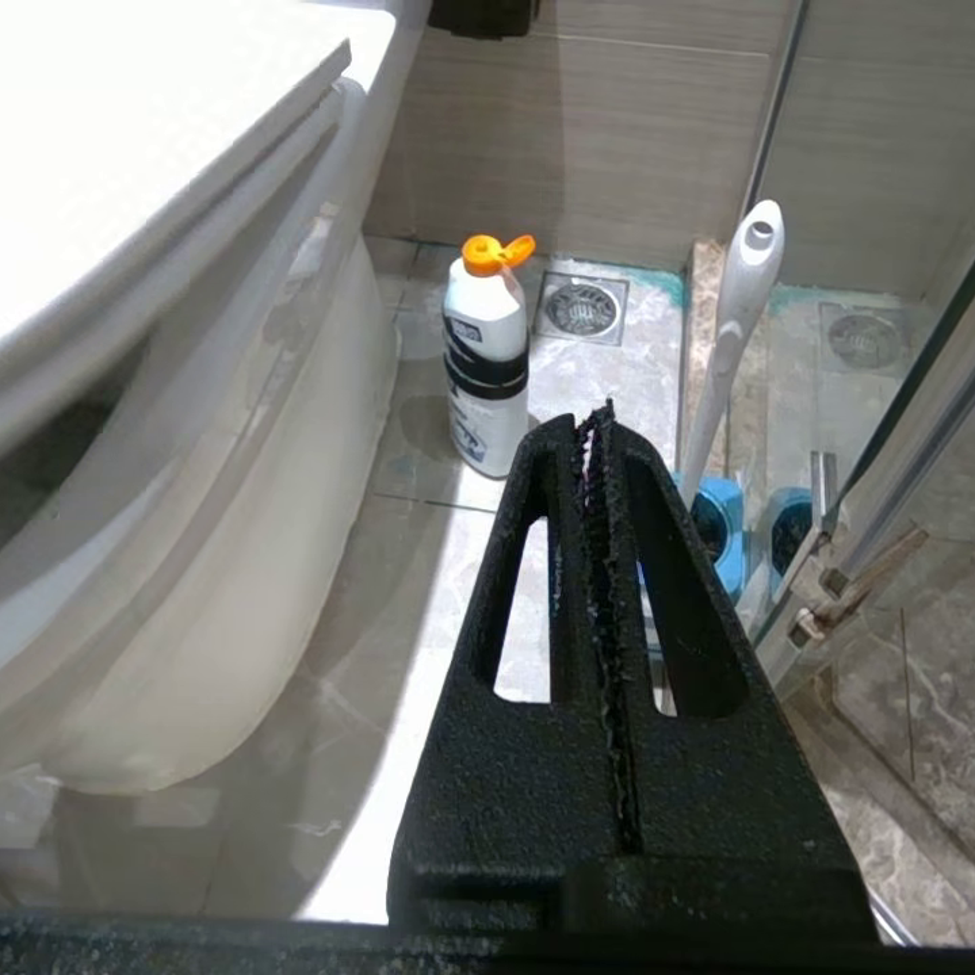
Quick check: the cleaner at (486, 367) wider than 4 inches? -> no
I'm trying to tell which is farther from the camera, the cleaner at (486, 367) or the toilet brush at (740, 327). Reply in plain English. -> The cleaner is the farther one.
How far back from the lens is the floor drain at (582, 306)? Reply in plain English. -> Somewhere near 37.7 inches.
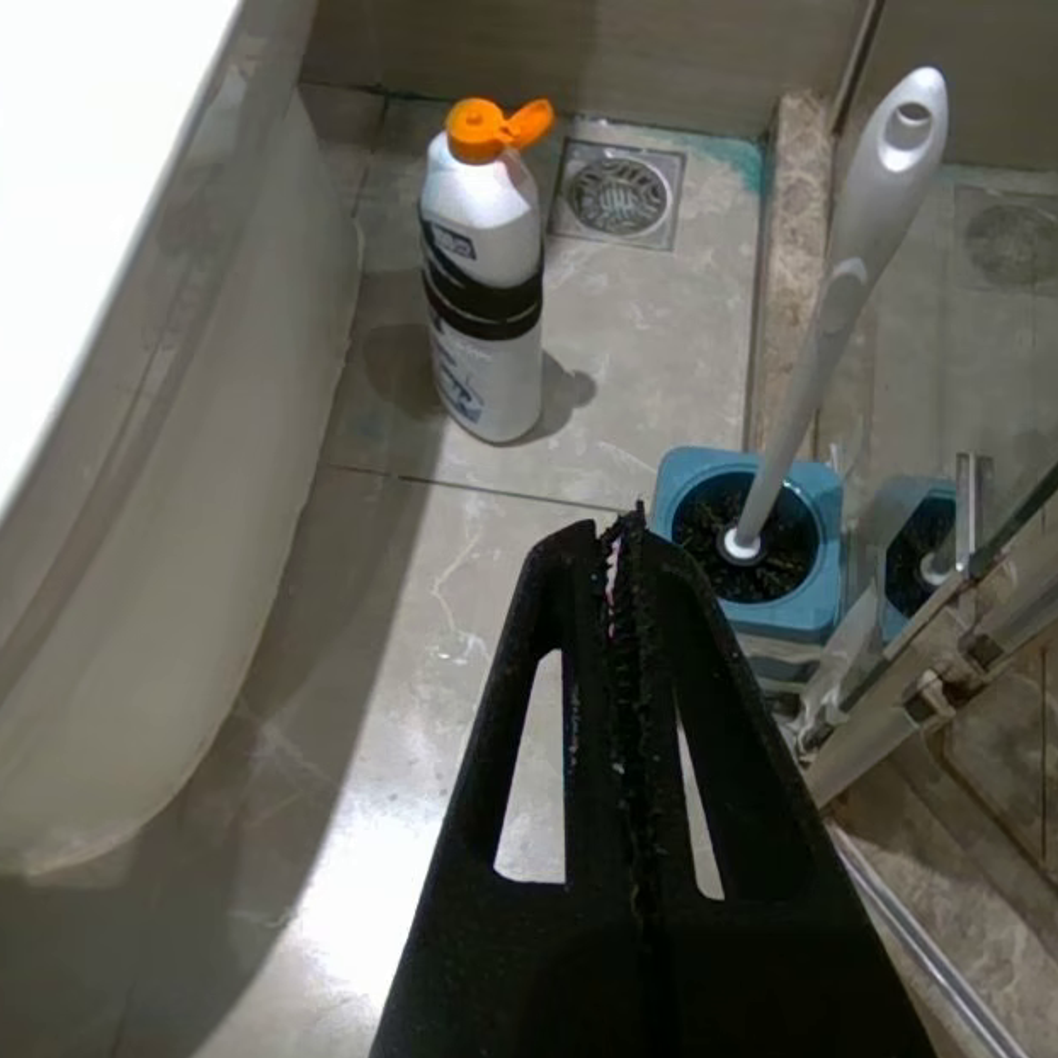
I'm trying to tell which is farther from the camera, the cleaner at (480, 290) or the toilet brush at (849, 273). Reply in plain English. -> The cleaner is the farther one.
